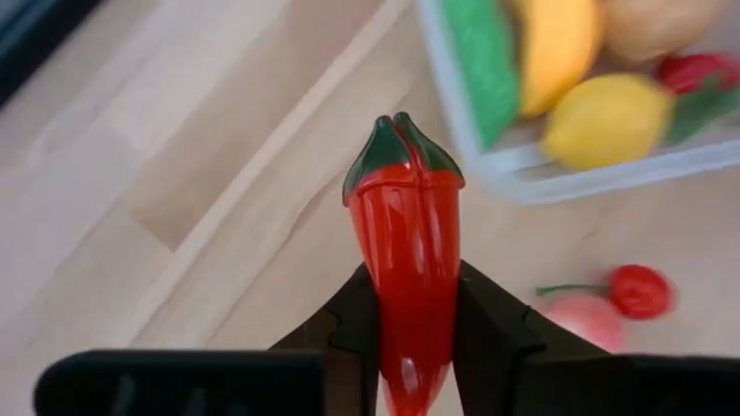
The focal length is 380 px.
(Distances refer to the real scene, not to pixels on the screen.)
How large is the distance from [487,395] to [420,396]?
0.02 meters

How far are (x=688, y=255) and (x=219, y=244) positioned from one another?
23.8 centimetres

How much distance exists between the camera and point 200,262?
19.8cm

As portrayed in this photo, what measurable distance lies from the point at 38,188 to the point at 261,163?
0.13m

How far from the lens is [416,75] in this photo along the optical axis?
20.7 cm

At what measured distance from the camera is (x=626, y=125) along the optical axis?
0.15 meters

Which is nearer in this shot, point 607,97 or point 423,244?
point 423,244

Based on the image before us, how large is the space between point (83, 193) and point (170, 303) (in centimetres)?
8.2

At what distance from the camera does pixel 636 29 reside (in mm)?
171

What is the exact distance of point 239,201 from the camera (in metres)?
0.20

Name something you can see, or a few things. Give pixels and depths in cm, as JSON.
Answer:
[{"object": "red chili pepper", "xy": [405, 232], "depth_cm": 8.1}]

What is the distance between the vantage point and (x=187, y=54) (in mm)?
218

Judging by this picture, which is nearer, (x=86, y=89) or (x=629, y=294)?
(x=629, y=294)

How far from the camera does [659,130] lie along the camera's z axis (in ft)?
0.51

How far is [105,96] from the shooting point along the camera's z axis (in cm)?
21.7

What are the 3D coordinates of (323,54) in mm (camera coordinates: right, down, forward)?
(-29, -89, 213)

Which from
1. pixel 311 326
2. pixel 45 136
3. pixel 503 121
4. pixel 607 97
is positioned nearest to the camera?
pixel 311 326

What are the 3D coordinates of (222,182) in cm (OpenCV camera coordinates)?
(-8.3, -1.6, 20.5)
